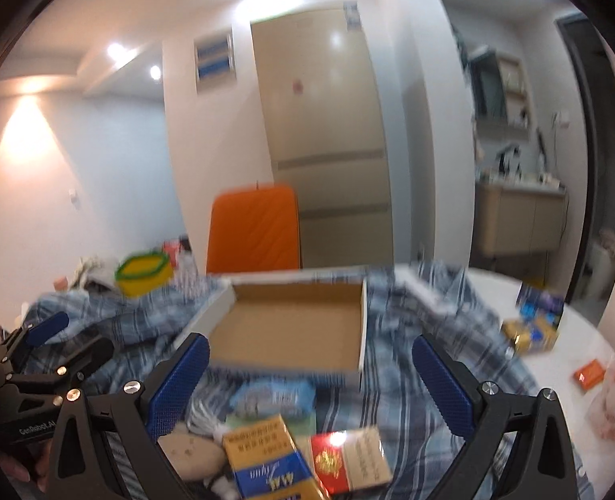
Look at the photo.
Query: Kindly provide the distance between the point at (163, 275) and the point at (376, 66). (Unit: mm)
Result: 1658 millimetres
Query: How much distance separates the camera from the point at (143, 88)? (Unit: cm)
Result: 205.6 centimetres
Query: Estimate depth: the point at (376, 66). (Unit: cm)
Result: 123.7 centimetres
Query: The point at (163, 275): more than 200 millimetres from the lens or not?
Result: yes
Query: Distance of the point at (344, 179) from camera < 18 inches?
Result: no
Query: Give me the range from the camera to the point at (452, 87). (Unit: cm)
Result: 86.0 centimetres
